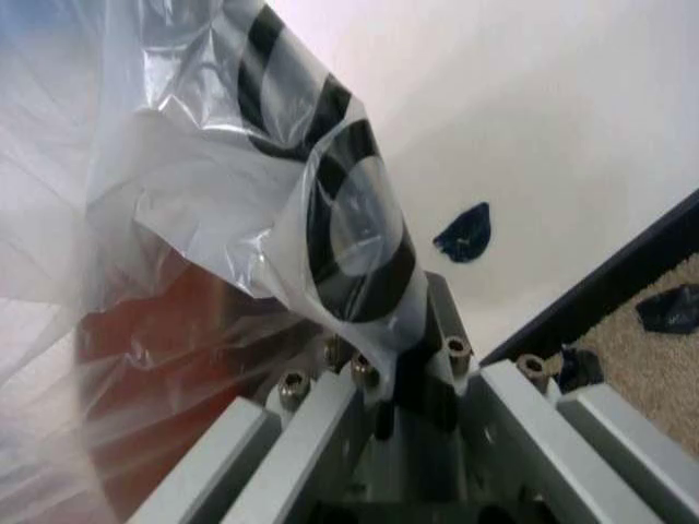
The distance between the lens and the surface at (468, 257) is 0.416 m.
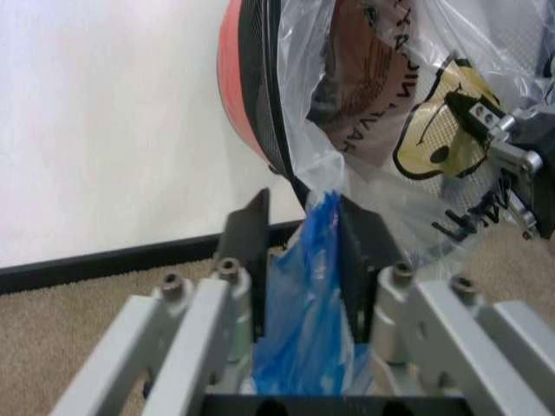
The distance between the lens and the surface at (81, 301) is 0.547 m.
